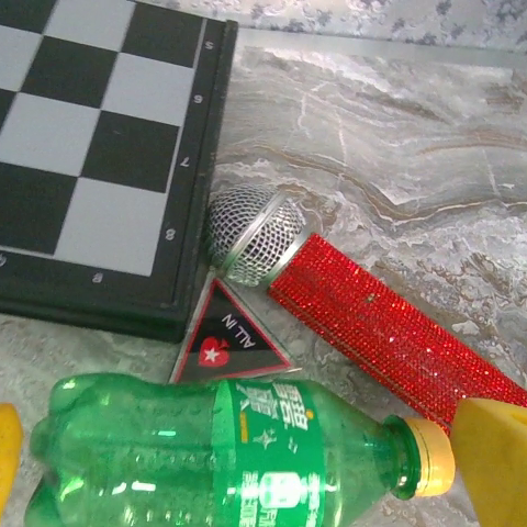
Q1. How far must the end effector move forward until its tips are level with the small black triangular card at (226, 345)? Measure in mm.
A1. about 104 mm

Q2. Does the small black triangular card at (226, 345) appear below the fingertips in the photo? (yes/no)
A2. no

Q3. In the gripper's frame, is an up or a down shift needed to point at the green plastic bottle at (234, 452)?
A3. down

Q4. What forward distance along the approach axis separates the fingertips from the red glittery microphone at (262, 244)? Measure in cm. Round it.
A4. about 11 cm

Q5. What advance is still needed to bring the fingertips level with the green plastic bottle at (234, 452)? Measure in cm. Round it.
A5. about 3 cm

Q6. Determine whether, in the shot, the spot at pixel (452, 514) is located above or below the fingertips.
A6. below

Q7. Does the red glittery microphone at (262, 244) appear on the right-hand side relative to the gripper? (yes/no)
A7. yes

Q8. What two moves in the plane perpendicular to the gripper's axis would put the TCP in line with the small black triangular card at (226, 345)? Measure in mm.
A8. left: 3 mm and down: 55 mm

